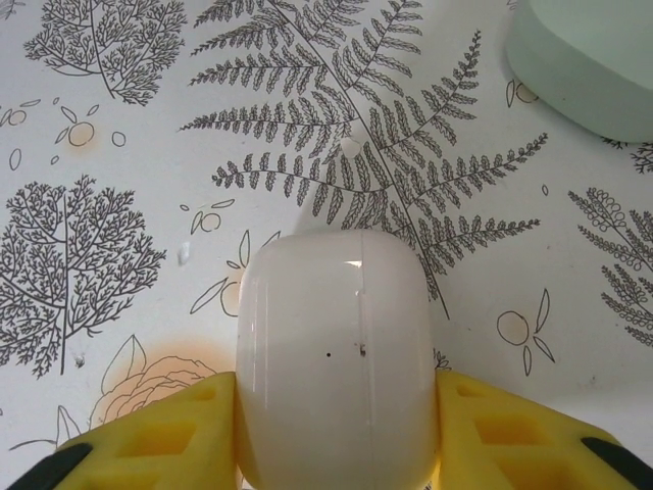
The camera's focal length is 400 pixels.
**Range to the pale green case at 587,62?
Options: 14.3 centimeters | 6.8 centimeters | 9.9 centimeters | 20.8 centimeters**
9.9 centimeters

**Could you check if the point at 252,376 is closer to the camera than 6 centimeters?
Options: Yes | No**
No

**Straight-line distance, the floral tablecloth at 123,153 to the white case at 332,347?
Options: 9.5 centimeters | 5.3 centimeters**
9.5 centimeters

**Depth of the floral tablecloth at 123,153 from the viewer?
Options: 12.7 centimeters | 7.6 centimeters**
12.7 centimeters

